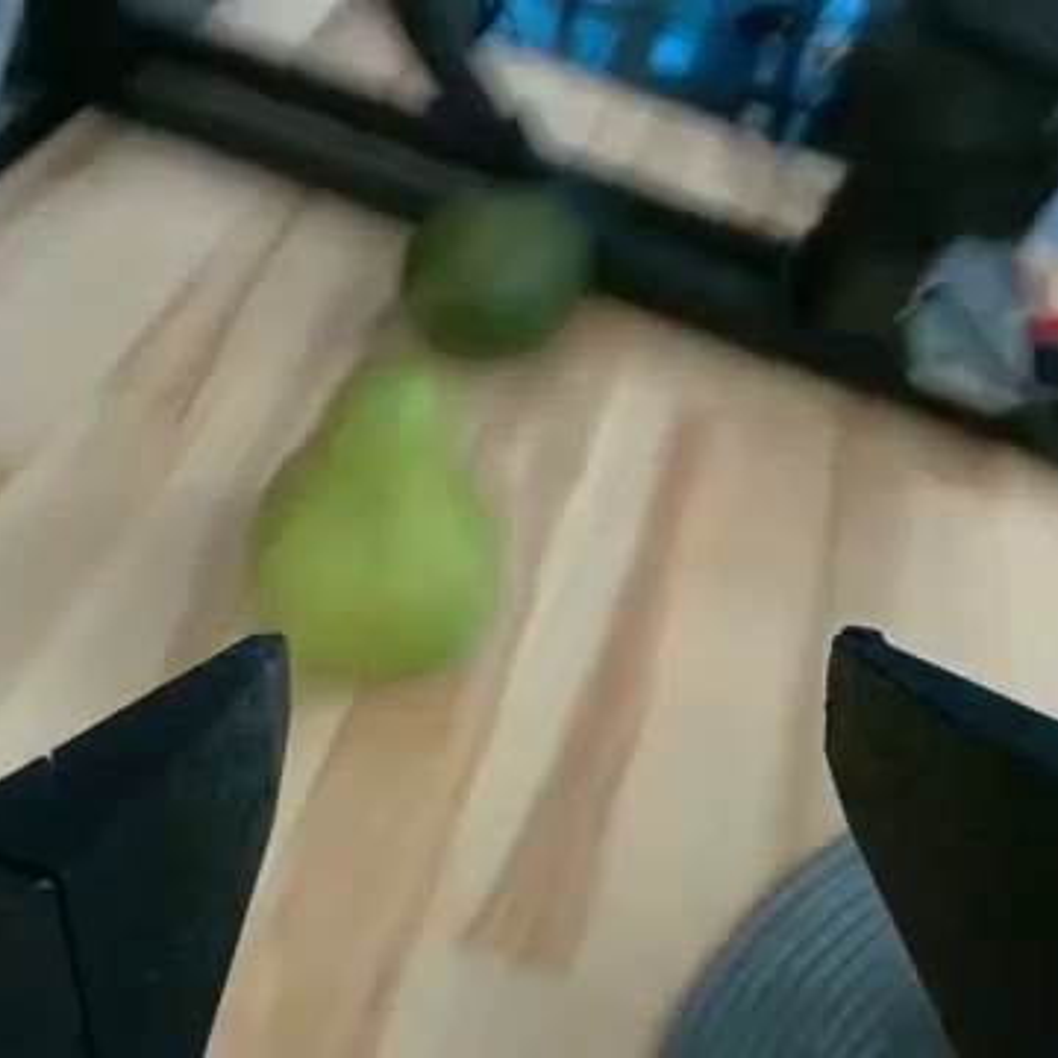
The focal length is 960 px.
The breadth of the pear at (371,533) is about 65 millimetres.
From the image, the width of the fruit at (498,263) is estimated at 73 millimetres.
For the fruit at (498,263) versus the pear at (371,533), the deeper object is the fruit.
